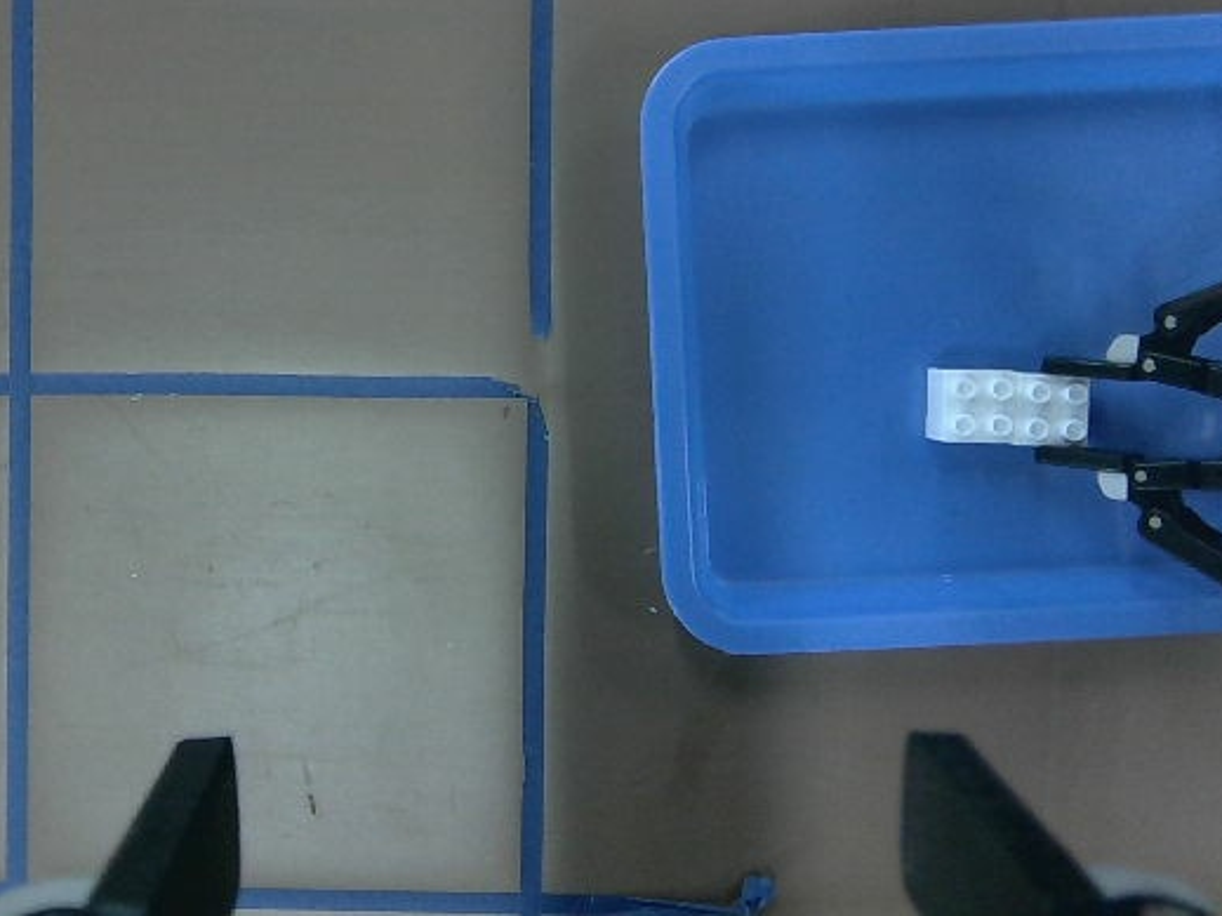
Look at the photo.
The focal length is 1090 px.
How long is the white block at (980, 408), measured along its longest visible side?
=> Approx. 68 millimeters.
